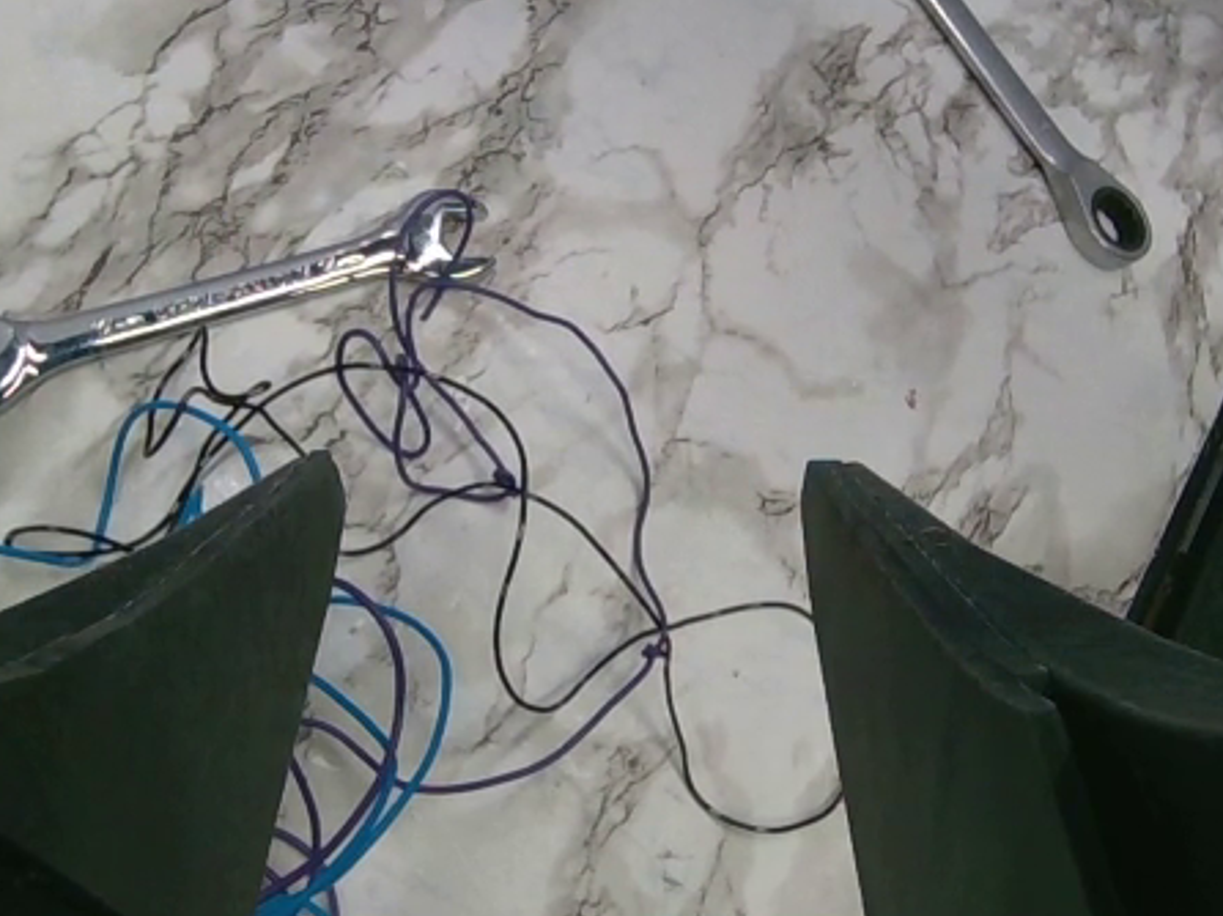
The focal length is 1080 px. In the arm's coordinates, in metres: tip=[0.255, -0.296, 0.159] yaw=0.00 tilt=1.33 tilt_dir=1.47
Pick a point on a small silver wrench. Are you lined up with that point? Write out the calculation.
Small silver wrench: at (1100, 212)
Where the gripper would land if it went straight down: (382, 652)
Error right in the image ≈ 0.272 m
Error up in the image ≈ 0.191 m
Image right, in the arm's axes = (cos(yaw), sin(yaw)) = (cos(0.00), sin(0.00)) = (1.000, 0.000)
Image up, in the arm's axes = (-sin(yaw), cos(yaw)) = (0.000, 1.000)
Move = error right × image right + error up × image up = 0.272 × (1.000, 0.000) + 0.191 × (0.000, 1.000) = (0.272, 0.191) m
Goal = tip + move = (0.255, -0.296) + (0.272, 0.191) = (0.527, -0.105) m
Length of the move = √(0.272² + 0.191²) = 0.332 m
Lined up (within 0.02 m)? 0.332 ≥ 0.02, so no
